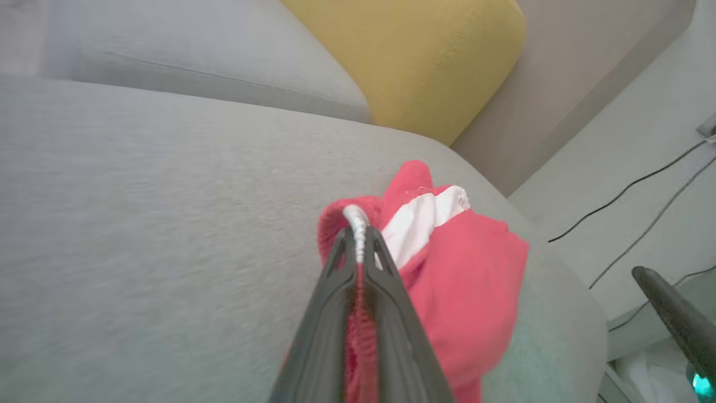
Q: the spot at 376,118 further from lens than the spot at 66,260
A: yes
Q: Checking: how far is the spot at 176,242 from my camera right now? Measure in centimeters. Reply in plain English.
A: From the lens, the spot at 176,242 is about 16.0 centimetres away.
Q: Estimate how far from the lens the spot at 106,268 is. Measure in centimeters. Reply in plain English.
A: The depth at the spot at 106,268 is 13.3 centimetres.
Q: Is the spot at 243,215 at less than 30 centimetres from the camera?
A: yes
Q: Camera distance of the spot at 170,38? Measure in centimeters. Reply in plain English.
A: The depth of the spot at 170,38 is 40.1 centimetres.
